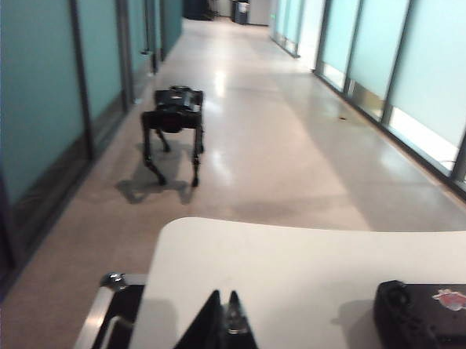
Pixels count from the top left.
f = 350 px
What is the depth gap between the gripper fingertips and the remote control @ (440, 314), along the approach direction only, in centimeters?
22.0 centimeters.
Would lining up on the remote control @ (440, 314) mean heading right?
Yes.
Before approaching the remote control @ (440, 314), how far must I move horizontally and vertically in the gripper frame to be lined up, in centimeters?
22.3 centimeters right and 28.5 centimeters down.
